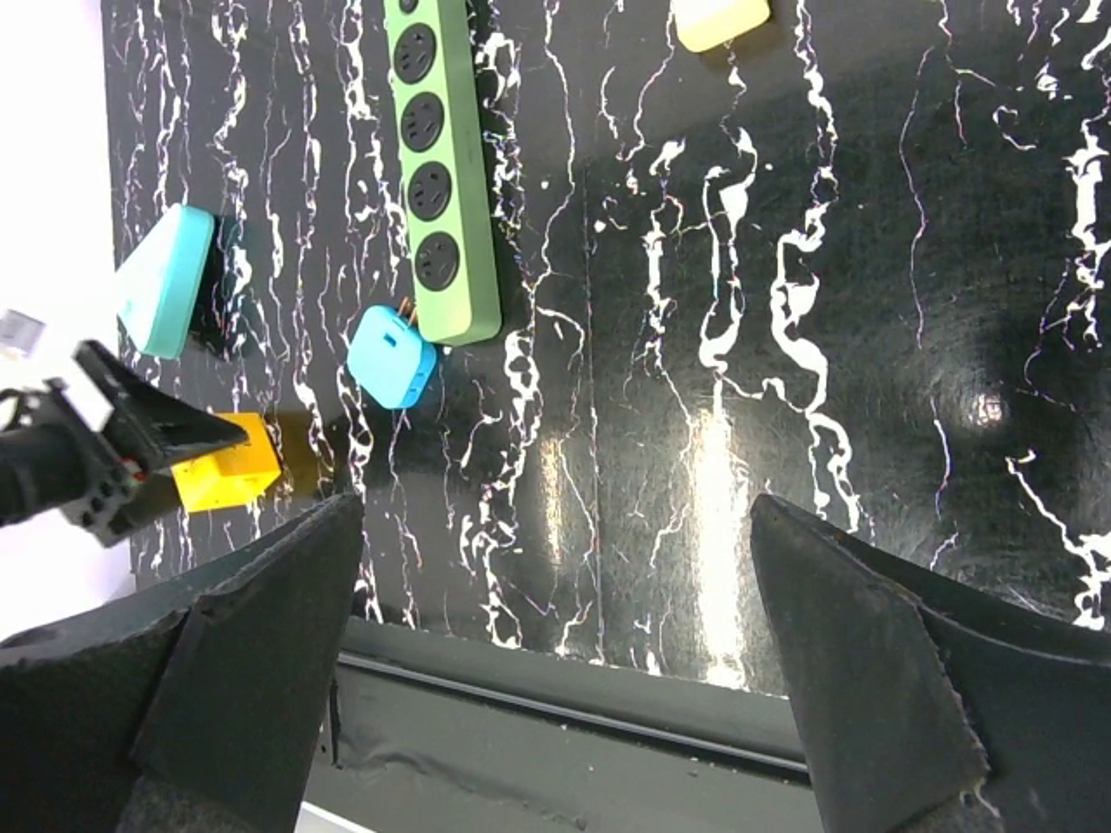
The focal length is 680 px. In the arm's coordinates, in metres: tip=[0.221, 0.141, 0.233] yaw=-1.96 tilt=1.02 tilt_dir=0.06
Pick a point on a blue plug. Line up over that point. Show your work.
Blue plug: pixel (391, 360)
Where the gripper would land: (819, 465)
Error right in the picture ≈ -0.277 m
Error up in the picture ≈ 0.066 m
Picture right, in the arm's axes = (cos(yaw), sin(yaw)) = (cos(-1.96), sin(-1.96)) = (-0.379, -0.925)
Picture up, in the arm's axes = (-sin(yaw), cos(yaw)) = (0.925, -0.379)
Move = error right × picture right + error up × picture up = -0.277 × (-0.379, -0.925) + 0.066 × (0.925, -0.379) = (0.166, 0.231) m
Target = tip + move = (0.221, 0.141) + (0.166, 0.231) = (0.387, 0.372) m
Length of the move = √(0.166² + 0.231²) = 0.284 m
Lined up to begin with (within 0.02 m)? 0.284 ≥ 0.02, so no
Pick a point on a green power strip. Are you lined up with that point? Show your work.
Green power strip: pixel (429, 35)
Where the gripper would land: (819, 465)
Error right in the picture ≈ -0.218 m
Error up in the picture ≈ 0.263 m
Picture right, in the arm's axes = (cos(yaw), sin(yaw)) = (cos(-1.96), sin(-1.96)) = (-0.379, -0.925)
Picture up, in the arm's axes = (-sin(yaw), cos(yaw)) = (0.925, -0.379)
Move = error right × picture right + error up × picture up = -0.218 × (-0.379, -0.925) + 0.263 × (0.925, -0.379) = (0.326, 0.102) m
Target = tip + move = (0.221, 0.141) + (0.326, 0.102) = (0.547, 0.243) m
Length of the move = √(0.326² + 0.102²) = 0.342 m
Lined up (within 0.02 m)? 0.342 ≥ 0.02, so no
